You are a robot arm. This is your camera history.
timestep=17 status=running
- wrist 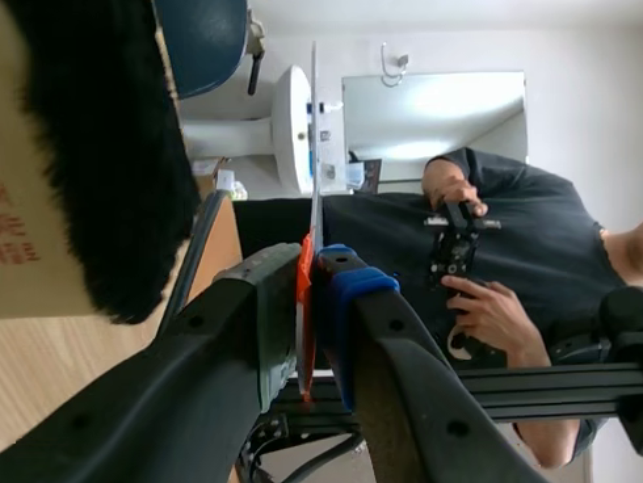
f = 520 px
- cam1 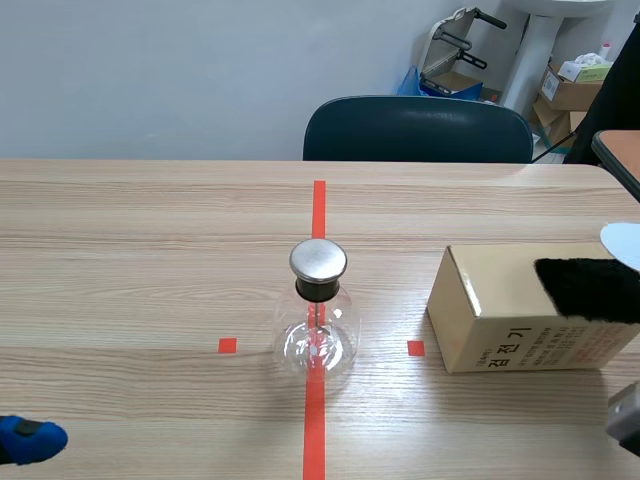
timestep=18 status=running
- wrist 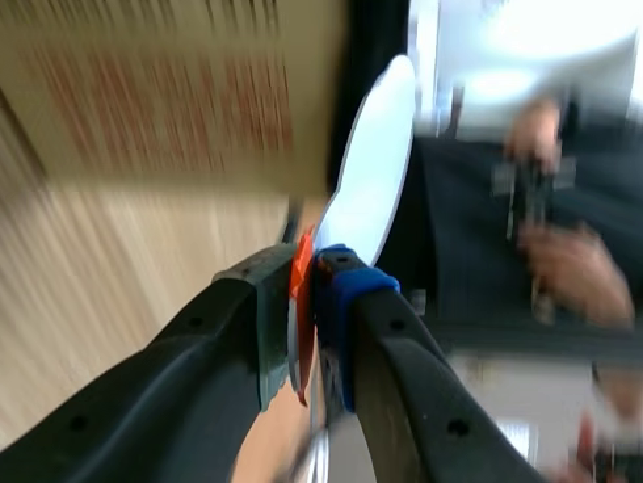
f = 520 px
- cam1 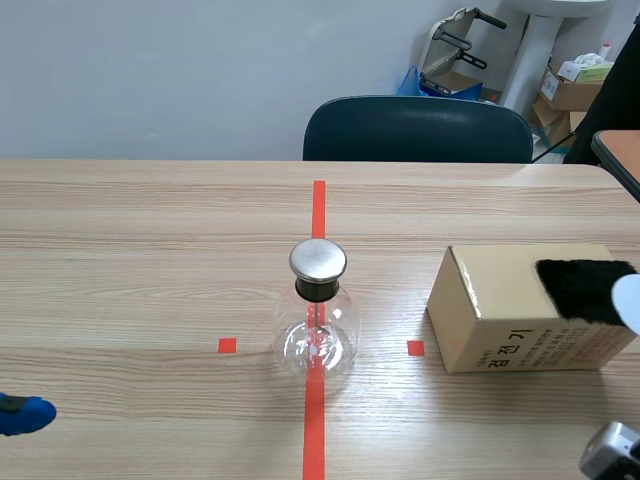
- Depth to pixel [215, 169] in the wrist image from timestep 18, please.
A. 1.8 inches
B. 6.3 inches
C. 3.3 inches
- B
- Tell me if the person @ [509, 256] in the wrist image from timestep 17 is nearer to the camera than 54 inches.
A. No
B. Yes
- B
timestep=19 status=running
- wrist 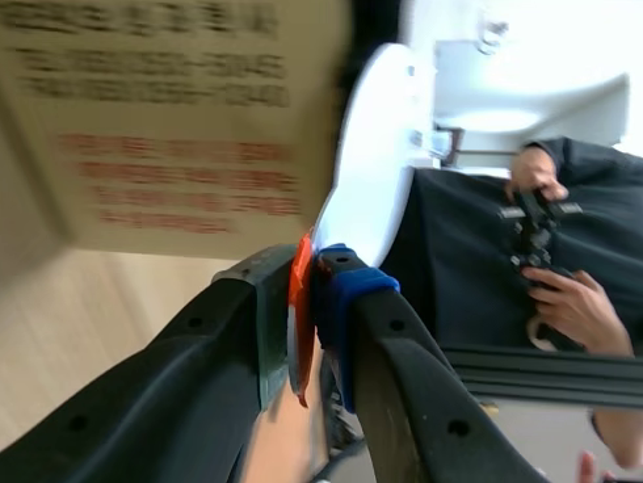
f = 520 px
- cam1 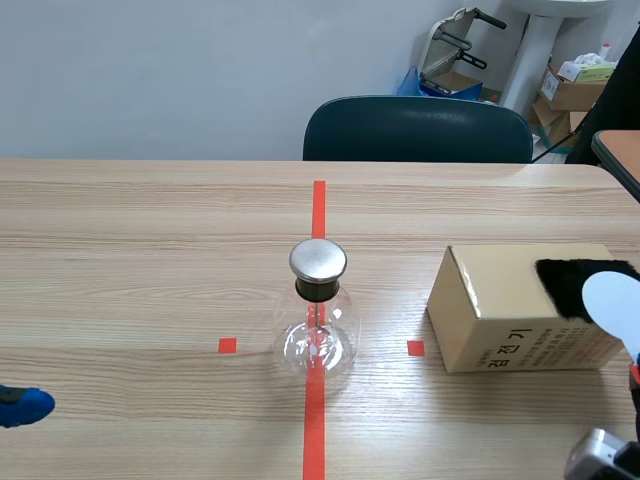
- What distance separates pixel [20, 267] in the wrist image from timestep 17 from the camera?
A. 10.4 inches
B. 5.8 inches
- B
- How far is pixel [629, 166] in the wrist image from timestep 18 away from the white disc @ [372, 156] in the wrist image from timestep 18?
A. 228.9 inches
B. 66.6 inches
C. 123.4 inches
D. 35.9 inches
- D
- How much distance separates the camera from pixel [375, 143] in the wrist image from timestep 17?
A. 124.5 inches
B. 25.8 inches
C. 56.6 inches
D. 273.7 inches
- A
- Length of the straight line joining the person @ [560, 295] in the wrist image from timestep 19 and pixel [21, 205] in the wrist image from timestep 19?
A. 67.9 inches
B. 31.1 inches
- B
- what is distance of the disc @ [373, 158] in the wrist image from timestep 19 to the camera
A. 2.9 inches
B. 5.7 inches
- B
